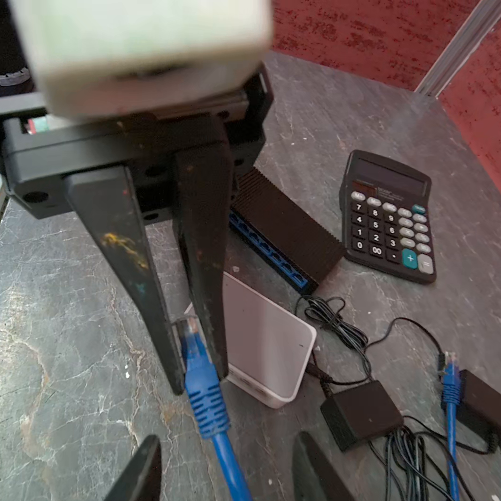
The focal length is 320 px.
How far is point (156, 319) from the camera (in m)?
0.11
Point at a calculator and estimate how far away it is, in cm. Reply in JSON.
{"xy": [386, 219], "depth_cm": 38.2}
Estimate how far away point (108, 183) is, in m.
0.10
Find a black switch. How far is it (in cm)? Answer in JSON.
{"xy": [290, 229], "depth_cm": 32.5}
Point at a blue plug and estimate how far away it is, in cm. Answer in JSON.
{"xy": [195, 352], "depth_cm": 12.4}
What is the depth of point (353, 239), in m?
0.36
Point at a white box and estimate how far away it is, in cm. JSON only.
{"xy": [265, 341], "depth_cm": 25.7}
